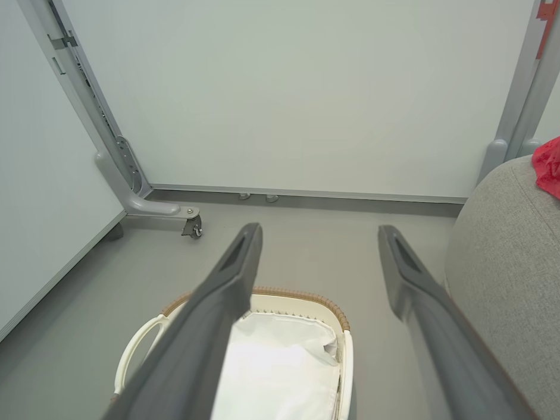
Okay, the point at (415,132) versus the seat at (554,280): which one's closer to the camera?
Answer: the seat at (554,280)
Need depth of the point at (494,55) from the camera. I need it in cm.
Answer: roughly 50 cm
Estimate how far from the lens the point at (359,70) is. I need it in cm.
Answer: roughly 58 cm
